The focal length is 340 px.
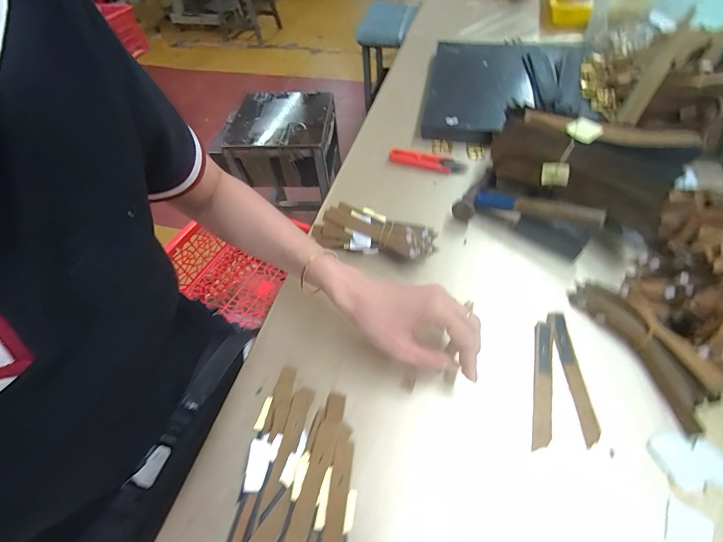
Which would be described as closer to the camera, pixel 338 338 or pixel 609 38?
pixel 338 338

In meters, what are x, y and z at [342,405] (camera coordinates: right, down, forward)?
(-0.018, 0.128, 0.320)

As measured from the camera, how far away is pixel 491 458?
297 millimetres

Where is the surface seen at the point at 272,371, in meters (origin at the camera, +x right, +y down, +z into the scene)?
(-0.093, 0.104, 0.348)

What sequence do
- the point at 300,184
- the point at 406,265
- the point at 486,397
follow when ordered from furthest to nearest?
1. the point at 300,184
2. the point at 406,265
3. the point at 486,397

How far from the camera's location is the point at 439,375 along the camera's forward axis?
33.1 centimetres

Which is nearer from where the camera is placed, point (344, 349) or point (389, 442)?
point (389, 442)

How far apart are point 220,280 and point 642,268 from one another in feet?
2.719

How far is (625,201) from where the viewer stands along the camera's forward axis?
0.368m

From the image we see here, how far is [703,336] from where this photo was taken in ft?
0.988

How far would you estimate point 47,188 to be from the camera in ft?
0.556

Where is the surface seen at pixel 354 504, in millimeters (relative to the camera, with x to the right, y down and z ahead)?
(-6, 191, 273)

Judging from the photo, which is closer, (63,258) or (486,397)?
(63,258)

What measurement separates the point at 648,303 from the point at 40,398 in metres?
0.508

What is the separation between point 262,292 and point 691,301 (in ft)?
2.437

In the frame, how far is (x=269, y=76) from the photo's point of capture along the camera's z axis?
228.2 cm

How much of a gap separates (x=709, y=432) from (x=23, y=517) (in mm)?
490

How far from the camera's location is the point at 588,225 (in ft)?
1.219

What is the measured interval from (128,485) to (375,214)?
1.165 feet

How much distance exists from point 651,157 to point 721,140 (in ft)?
0.554

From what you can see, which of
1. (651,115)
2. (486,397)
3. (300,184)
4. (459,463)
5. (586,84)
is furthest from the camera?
(300,184)

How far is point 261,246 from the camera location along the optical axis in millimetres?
355

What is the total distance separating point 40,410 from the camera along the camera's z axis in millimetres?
194
